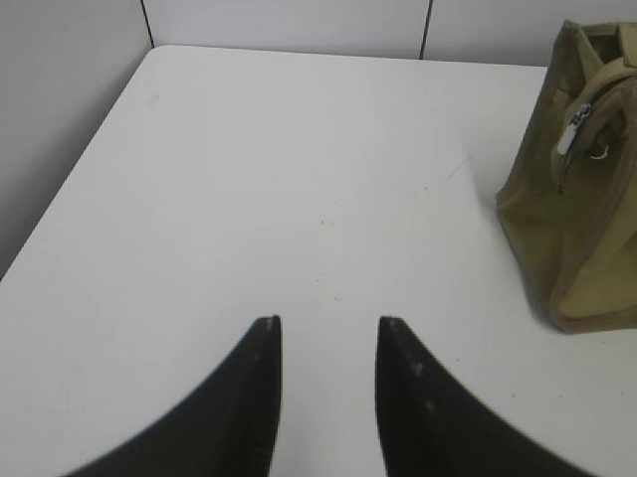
* **the bag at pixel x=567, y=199 depth (from camera):** 374 mm.
* **required lateral move for the bag:** Right.
